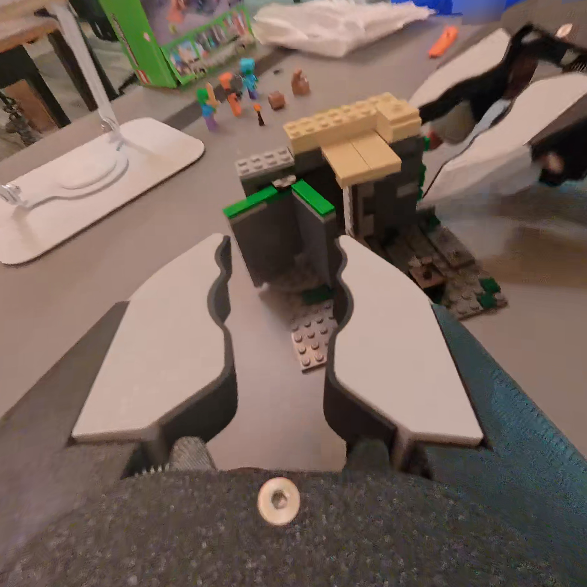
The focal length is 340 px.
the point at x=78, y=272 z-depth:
28.3 cm
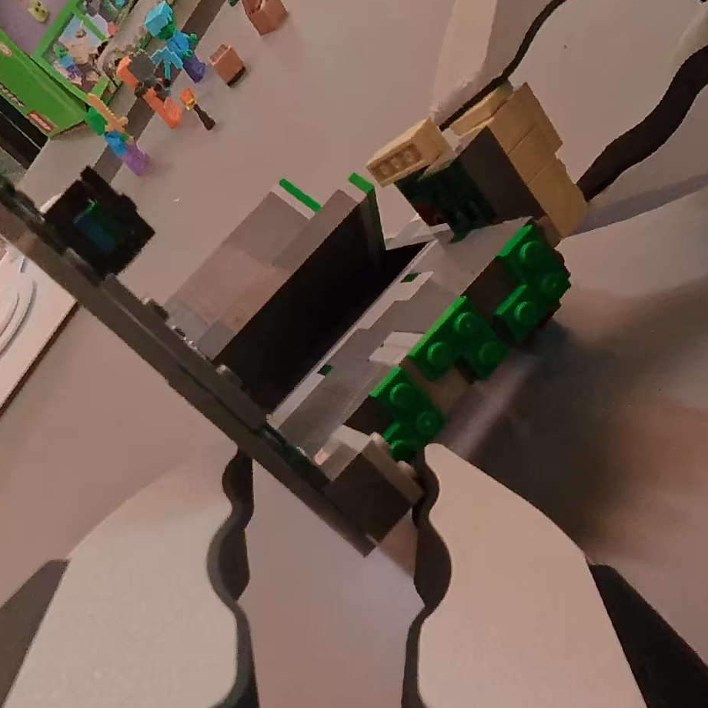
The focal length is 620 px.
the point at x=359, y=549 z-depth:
11.0 cm
